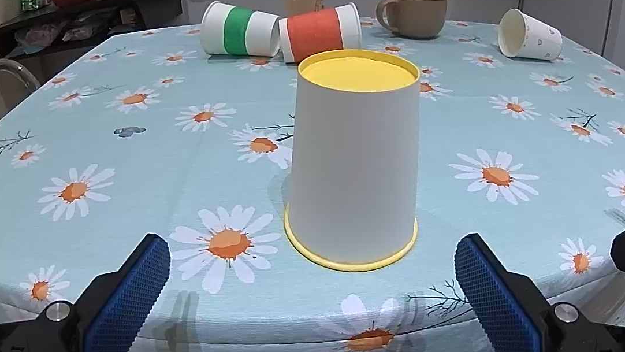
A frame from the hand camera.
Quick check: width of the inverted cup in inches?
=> 2.2
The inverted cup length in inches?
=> 4.2
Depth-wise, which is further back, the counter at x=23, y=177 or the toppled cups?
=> toppled cups
